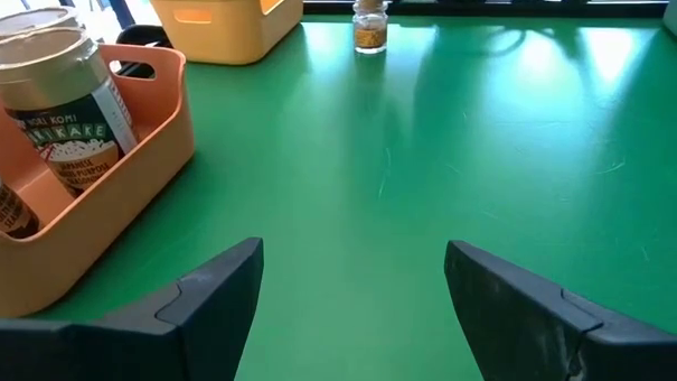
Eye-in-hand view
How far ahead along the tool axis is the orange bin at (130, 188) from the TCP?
Something like 124 millimeters.
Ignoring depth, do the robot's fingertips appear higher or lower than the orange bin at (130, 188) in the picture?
In the picture, the robot's fingertips appear lower than the orange bin at (130, 188).
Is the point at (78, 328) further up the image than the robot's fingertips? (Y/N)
N.
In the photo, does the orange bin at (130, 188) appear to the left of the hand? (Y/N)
Y
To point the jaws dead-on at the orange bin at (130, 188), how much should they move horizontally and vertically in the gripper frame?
Move 135 millimeters left and 22 millimeters down.
